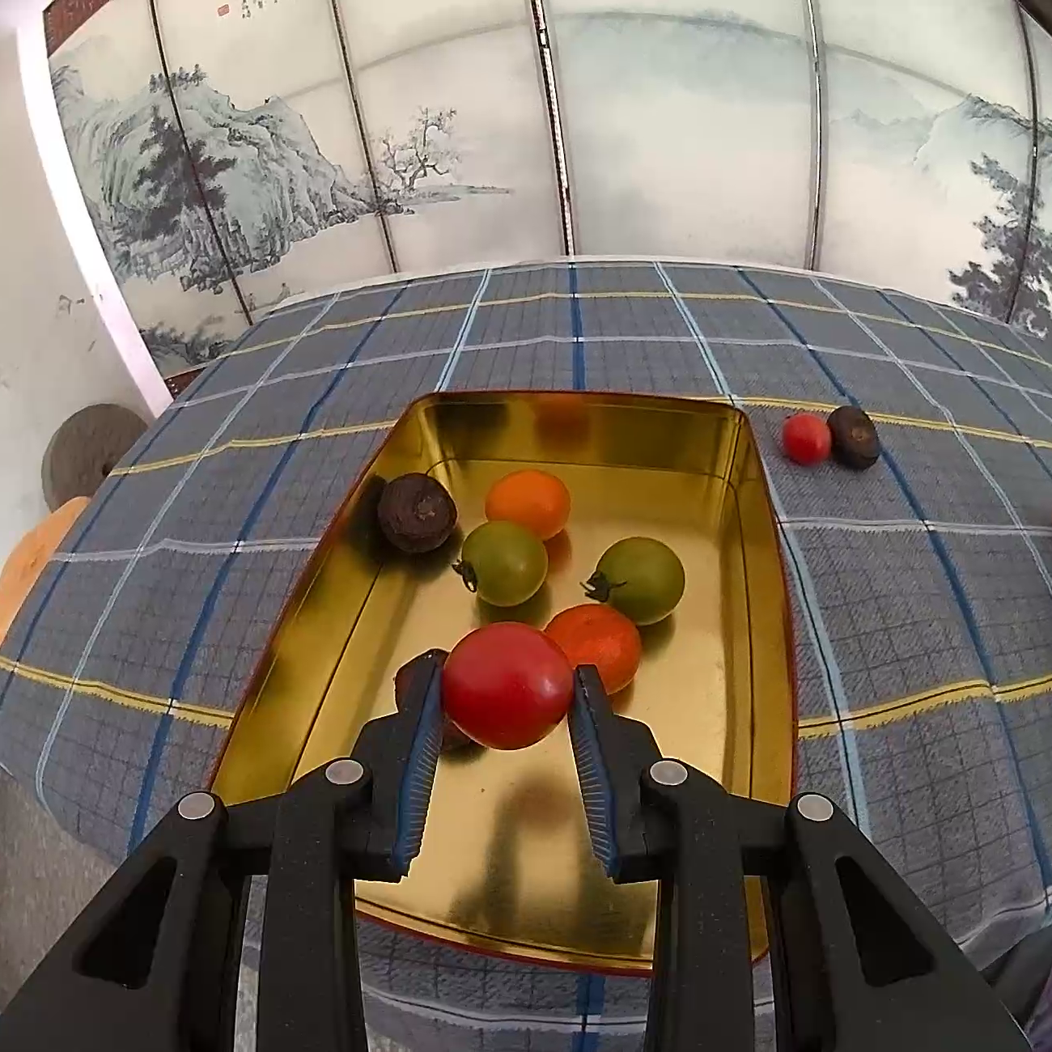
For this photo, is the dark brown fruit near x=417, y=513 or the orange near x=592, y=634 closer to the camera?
Should be the orange.
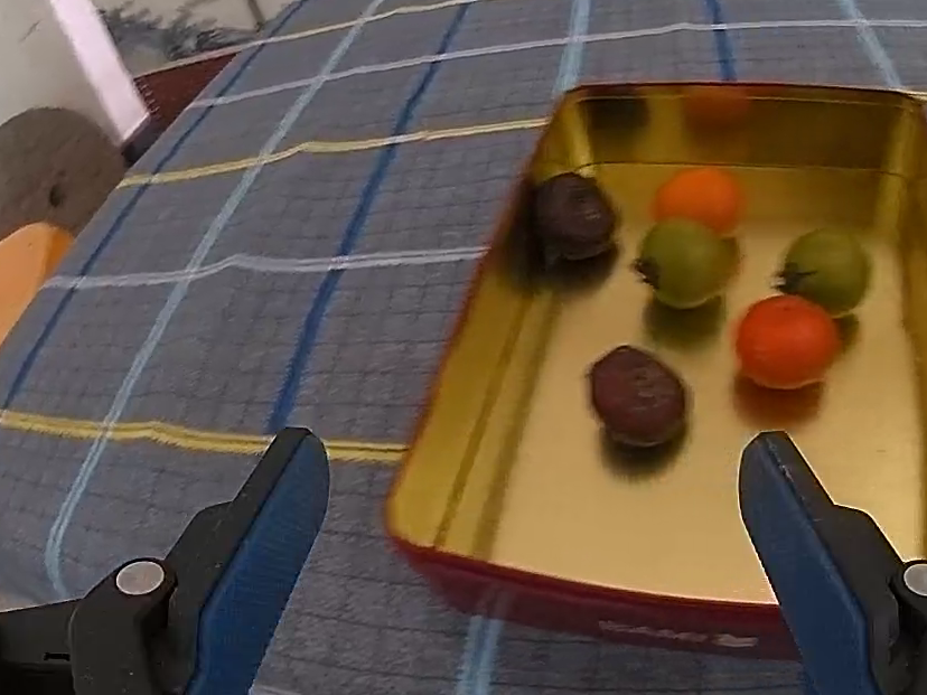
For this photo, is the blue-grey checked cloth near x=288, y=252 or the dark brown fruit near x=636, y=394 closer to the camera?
Should be the dark brown fruit.
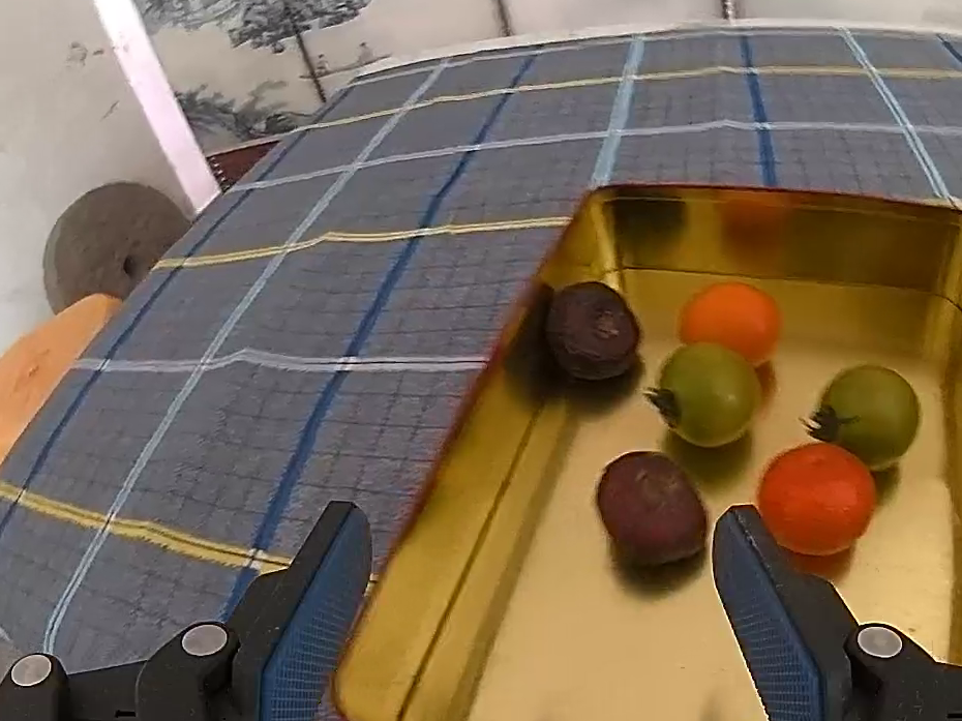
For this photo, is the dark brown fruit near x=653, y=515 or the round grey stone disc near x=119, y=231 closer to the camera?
Should be the dark brown fruit.
